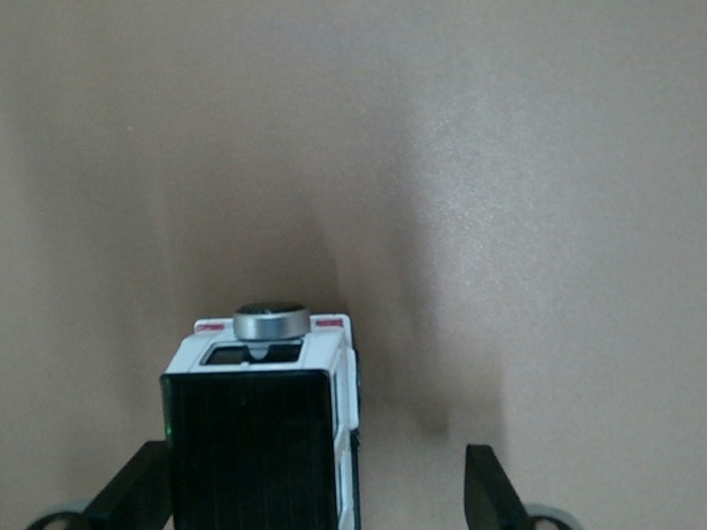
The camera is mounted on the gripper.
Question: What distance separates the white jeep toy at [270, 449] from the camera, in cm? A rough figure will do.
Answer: 13 centimeters

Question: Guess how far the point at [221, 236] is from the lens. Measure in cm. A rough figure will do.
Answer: 17 centimeters

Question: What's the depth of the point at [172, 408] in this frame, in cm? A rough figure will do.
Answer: 13 centimeters

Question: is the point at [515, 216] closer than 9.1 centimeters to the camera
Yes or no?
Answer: no

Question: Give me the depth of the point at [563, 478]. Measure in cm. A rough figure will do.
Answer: 18 centimeters

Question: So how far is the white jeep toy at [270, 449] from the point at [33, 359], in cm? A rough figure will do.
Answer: 11 centimeters

